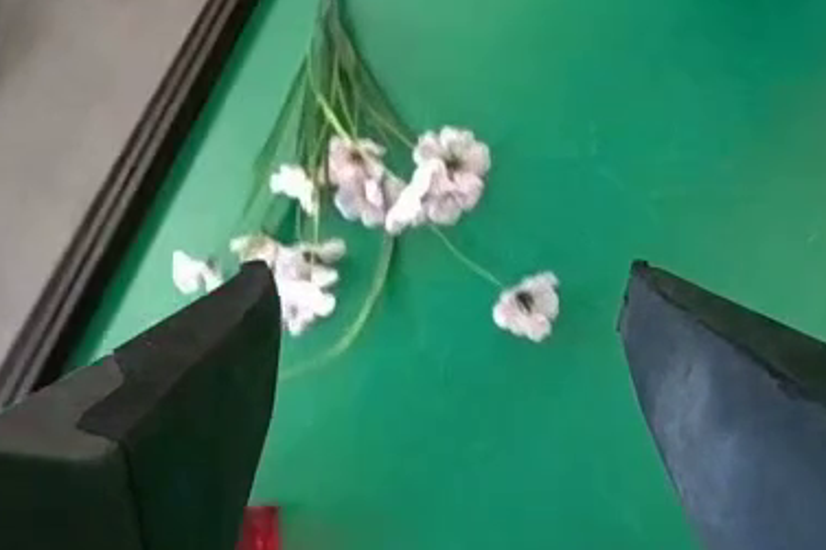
**Could you tell me whether the bloom at (x=526, y=305) would fit into a gap 1 centimetre wide? Reply YES or NO.**
NO.

**Tell me the distance from the viewpoint to the green stem at (x=478, y=270).**
Depth: 33.8 centimetres.

